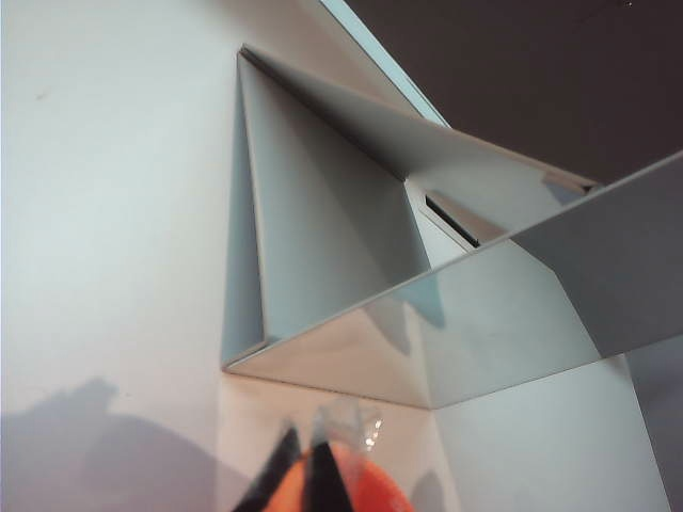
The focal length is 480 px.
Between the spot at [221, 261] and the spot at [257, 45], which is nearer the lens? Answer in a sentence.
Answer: The closer one is the spot at [221, 261].
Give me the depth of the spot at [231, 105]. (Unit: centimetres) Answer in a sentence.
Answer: It's about 29.6 cm away.
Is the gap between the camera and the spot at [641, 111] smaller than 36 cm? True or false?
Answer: false
